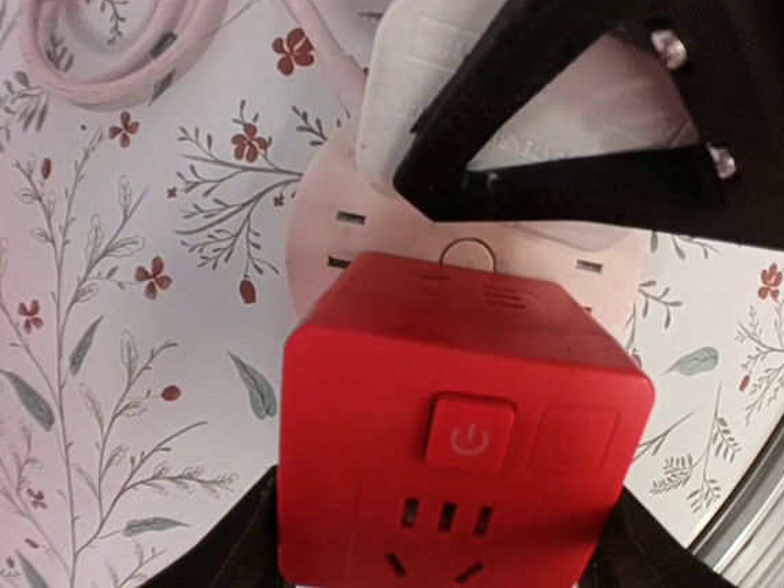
the red cube adapter distance (gripper tips) - 4.3 cm
